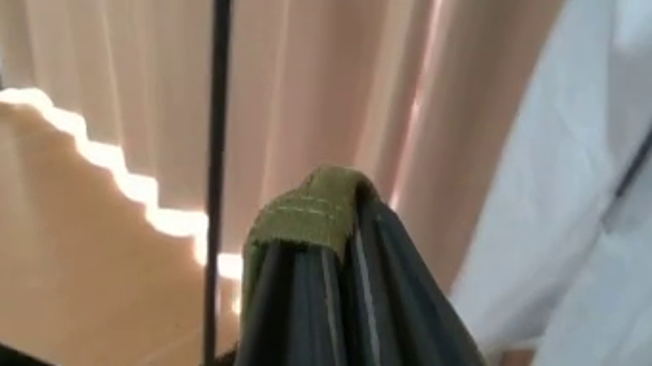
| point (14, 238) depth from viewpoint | 47 inches |
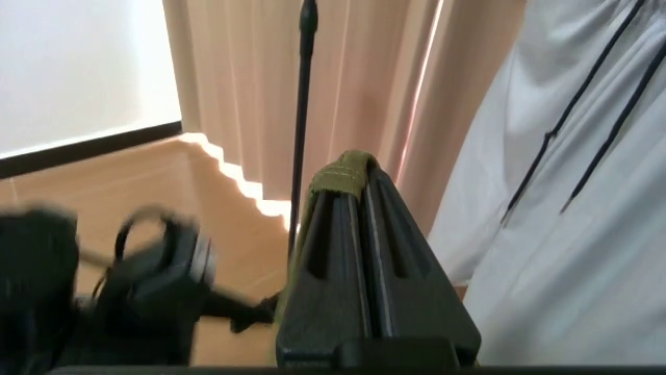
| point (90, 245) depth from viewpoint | 45 inches |
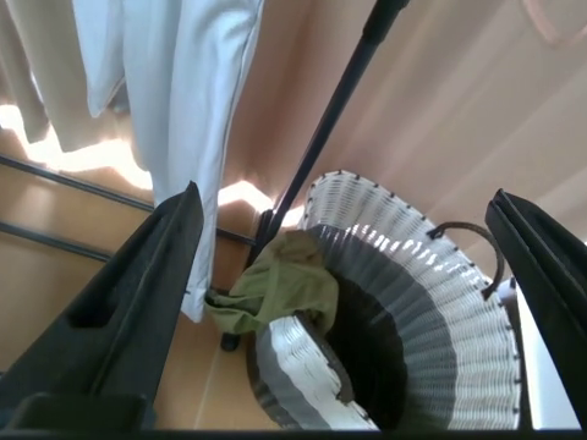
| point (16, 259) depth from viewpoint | 34 inches |
